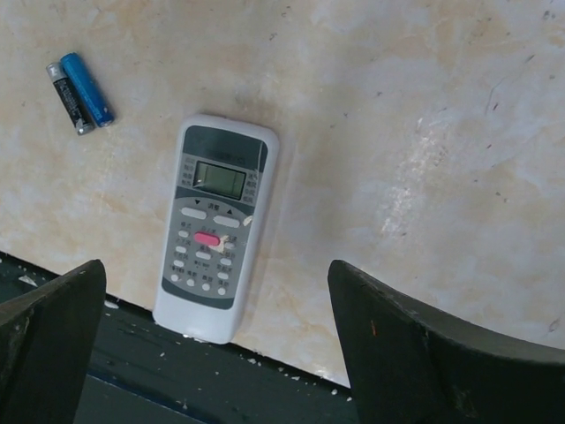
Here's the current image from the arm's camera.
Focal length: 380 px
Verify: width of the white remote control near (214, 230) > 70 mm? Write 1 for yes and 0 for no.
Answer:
0
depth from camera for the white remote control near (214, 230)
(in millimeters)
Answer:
213 mm or so.
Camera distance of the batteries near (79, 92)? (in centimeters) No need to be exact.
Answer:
Somewhere near 22 cm.
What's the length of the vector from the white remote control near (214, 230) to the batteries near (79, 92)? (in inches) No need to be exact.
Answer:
Around 4 in.
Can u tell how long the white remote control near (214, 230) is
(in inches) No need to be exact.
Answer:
Looks like 5 in.
